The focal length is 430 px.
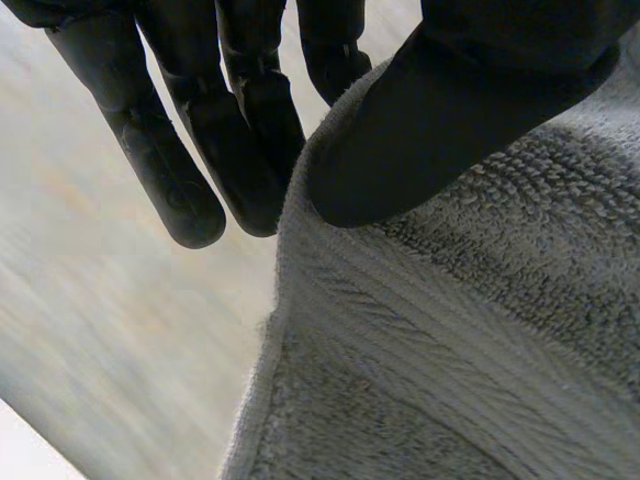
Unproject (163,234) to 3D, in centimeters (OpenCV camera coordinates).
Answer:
(-18.7, -0.7, 51.1)

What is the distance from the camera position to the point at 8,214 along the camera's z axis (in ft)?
1.620

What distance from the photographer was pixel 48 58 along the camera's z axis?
502 mm

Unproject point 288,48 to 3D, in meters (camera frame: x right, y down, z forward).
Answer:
(-0.040, -0.239, 0.536)

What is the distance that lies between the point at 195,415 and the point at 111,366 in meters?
0.115

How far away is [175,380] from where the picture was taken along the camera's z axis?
0.507 metres

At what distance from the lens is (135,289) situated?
19.93 inches

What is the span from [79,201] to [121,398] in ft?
0.780

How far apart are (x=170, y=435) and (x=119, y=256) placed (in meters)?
0.221

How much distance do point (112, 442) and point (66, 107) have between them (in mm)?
400

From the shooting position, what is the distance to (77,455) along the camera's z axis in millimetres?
494

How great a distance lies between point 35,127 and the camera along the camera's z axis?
50.0 centimetres

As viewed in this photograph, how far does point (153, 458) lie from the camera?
0.502m

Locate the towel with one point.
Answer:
(487,348)

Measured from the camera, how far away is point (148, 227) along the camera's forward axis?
51.0 centimetres
